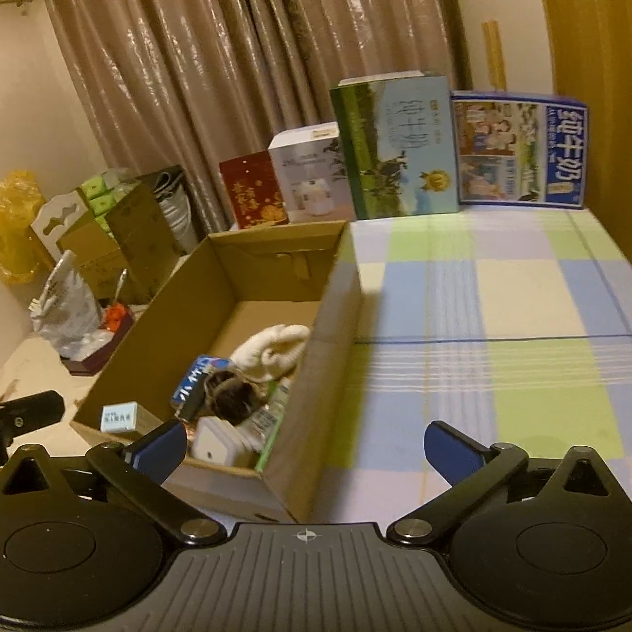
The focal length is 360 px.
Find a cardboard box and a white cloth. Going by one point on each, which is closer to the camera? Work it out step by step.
Cardboard box: pixel (307, 159), depth ≈ 61.2 cm
White cloth: pixel (272, 352), depth ≈ 43.1 cm
Compare the depths: 43.1 < 61.2
Closer to the camera: white cloth
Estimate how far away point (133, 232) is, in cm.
119.1
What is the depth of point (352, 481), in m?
0.332
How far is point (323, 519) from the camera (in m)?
0.309
